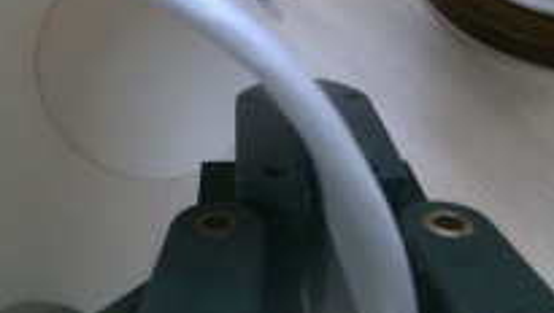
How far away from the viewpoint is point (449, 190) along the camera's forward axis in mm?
161

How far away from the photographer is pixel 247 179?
0.079 m

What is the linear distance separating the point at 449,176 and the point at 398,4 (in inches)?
2.43

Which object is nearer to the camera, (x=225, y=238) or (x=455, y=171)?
(x=225, y=238)

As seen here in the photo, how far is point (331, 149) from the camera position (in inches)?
2.41

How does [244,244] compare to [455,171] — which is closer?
[244,244]

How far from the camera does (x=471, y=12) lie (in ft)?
0.559

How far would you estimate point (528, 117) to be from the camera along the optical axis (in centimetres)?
16.6

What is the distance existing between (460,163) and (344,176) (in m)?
0.109

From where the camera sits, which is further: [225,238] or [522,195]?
[522,195]

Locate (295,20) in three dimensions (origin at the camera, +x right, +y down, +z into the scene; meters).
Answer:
(0.006, -0.046, 0.194)

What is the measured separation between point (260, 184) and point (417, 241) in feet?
0.069

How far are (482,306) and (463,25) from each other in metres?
0.135

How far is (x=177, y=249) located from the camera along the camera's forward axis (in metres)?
0.066

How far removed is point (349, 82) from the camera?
0.181 metres

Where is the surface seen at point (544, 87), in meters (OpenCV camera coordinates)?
(0.075, -0.020, 0.168)

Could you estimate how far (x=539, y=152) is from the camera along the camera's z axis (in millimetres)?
161

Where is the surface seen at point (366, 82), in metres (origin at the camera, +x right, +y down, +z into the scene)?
(0.027, -0.023, 0.179)

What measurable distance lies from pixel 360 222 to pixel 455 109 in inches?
4.58

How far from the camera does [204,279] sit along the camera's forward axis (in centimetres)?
6.2
